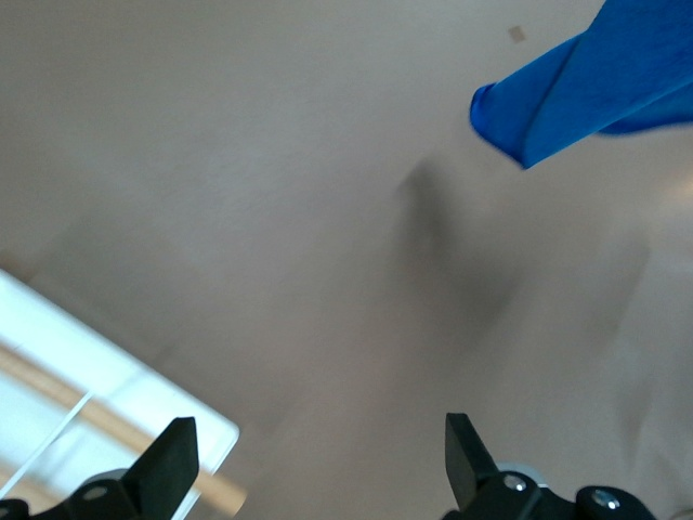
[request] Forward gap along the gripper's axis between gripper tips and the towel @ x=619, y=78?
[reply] 15.8cm
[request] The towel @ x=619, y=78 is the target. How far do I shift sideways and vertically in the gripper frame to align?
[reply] right by 20.8cm, up by 18.6cm
